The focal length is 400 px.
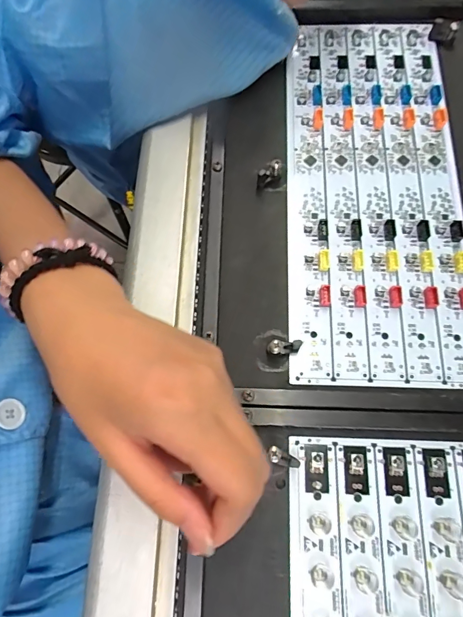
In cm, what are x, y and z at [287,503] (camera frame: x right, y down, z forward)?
(3.1, 10.9, 21.9)

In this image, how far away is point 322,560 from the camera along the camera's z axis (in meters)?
0.208

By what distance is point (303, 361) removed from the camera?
0.246m

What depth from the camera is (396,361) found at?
9.66 inches

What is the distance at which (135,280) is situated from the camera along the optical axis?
25.6 cm

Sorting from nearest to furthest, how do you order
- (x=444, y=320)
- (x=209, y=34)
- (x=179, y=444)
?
(x=179, y=444) → (x=444, y=320) → (x=209, y=34)

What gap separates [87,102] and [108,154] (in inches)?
11.89

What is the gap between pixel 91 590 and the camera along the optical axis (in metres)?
0.199

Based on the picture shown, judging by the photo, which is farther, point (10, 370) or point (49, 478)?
point (49, 478)

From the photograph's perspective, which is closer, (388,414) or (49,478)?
(388,414)

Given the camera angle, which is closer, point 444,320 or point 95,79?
point 444,320

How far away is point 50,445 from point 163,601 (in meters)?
0.166

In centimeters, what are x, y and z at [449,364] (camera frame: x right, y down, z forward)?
(13.4, 3.5, 24.4)

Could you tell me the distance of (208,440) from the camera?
0.156m

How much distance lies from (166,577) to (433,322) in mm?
215

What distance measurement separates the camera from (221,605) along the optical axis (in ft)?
0.659

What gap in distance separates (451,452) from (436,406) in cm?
2.7

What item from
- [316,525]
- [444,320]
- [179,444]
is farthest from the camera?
[444,320]

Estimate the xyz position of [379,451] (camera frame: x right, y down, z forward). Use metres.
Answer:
(0.085, 0.083, 0.227)

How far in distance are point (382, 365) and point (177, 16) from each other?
10.49 inches

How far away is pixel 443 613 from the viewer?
0.199 m

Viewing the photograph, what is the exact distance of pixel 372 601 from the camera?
201 millimetres

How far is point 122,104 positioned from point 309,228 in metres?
0.160
